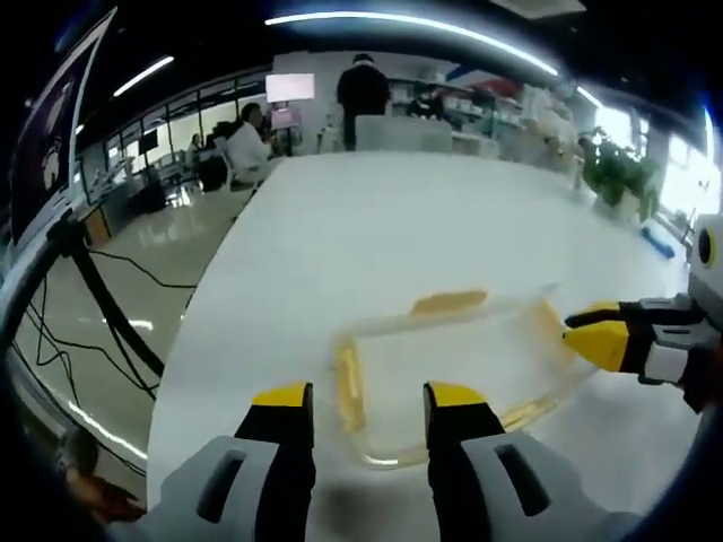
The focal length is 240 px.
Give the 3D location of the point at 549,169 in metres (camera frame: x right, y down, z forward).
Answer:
(1.061, -0.607, 1.014)

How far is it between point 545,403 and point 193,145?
4283mm

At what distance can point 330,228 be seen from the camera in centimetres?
33.7

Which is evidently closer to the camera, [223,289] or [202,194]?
[223,289]

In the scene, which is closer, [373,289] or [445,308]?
[445,308]

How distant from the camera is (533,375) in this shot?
141 millimetres

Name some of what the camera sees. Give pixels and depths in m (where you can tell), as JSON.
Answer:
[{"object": "potted plant", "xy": [616, 171]}, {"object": "white table", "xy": [373, 226], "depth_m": 0.339}, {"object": "clear plastic container", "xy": [452, 361]}]

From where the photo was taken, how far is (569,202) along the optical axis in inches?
20.18

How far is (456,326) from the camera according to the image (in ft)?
0.618

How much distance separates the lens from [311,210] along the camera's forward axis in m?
0.398

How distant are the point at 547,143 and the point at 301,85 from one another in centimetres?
222.5

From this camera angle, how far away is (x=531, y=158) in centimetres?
119.3

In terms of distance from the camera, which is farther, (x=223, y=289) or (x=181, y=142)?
(x=181, y=142)

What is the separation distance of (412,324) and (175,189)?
14.121ft

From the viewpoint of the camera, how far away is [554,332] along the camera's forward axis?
0.170m

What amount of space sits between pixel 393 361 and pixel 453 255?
0.531 ft

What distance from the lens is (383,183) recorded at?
0.515m

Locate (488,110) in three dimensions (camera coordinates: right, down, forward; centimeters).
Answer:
(202.8, -275.9, 299.0)
